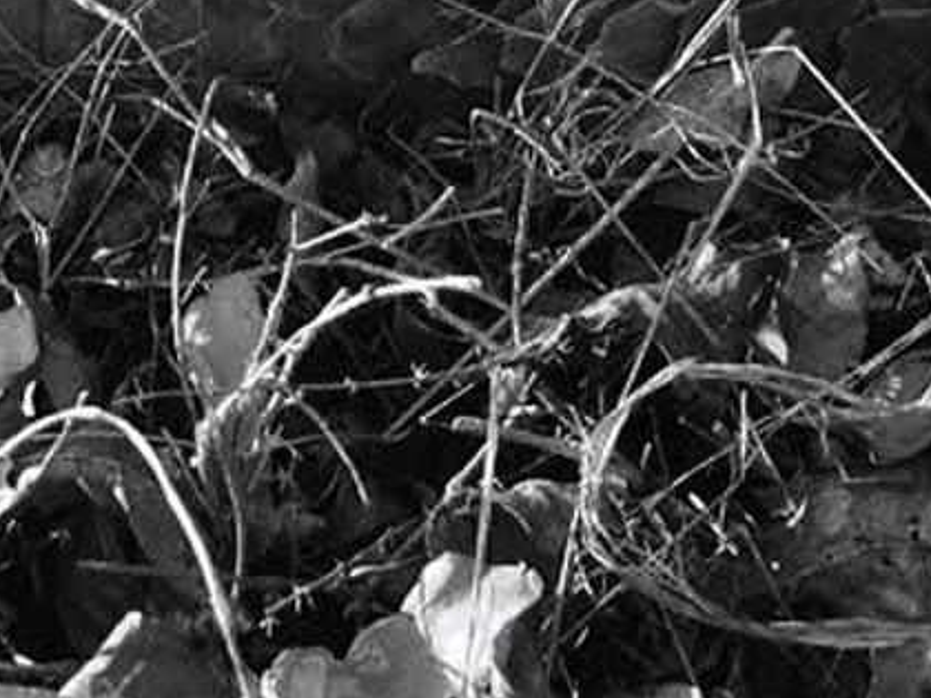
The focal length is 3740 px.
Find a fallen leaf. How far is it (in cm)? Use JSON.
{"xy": [827, 309], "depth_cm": 102.3}
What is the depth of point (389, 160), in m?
1.15
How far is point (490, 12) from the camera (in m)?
1.12
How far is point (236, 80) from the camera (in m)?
1.14
